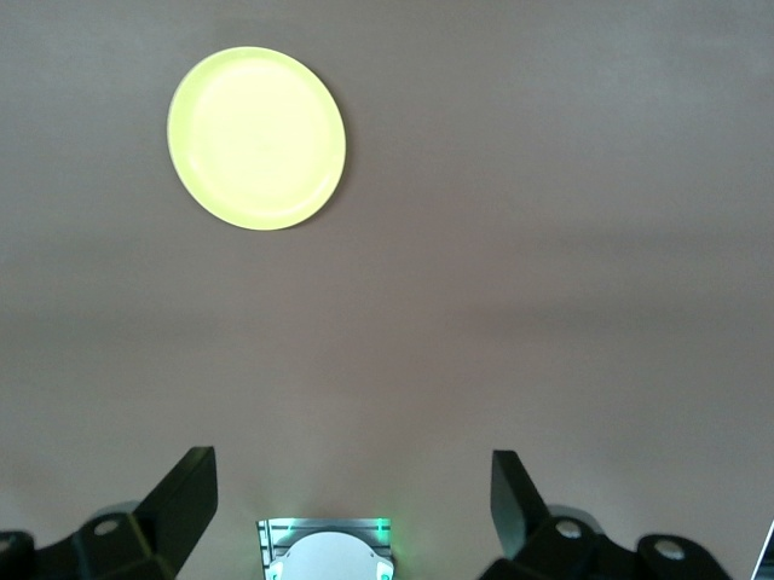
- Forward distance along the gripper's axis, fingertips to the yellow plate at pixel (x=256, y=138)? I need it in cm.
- ~36.7 cm
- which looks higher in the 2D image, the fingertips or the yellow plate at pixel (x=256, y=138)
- the yellow plate at pixel (x=256, y=138)
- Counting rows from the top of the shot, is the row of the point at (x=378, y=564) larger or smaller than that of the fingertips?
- larger
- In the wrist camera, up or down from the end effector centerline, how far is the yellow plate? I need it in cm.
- 18.5 cm up
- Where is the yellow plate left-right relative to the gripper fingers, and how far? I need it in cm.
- 13.0 cm left
